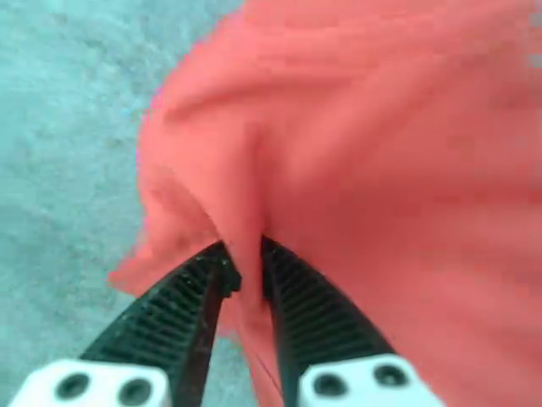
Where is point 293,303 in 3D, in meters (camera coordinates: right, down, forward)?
(0.007, 0.027, 0.099)

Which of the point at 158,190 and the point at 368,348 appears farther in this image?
the point at 158,190

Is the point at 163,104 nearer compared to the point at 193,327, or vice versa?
the point at 193,327

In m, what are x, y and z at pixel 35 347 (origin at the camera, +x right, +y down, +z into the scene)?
(-0.102, 0.065, 0.170)

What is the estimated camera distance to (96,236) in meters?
0.137

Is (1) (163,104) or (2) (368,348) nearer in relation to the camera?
(2) (368,348)

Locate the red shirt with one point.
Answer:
[381,127]

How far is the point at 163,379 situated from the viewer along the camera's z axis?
73mm

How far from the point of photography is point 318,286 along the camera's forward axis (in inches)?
4.13

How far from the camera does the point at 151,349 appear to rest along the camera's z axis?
8.3 centimetres

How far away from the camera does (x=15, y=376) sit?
183 mm

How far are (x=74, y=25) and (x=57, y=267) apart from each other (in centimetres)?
8.8

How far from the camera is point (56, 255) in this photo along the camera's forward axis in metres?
0.142

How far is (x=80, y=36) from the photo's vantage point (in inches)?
4.02

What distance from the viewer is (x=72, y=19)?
100mm

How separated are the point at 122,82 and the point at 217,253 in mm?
57

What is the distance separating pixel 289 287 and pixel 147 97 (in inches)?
2.62

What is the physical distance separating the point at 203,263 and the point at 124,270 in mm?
46
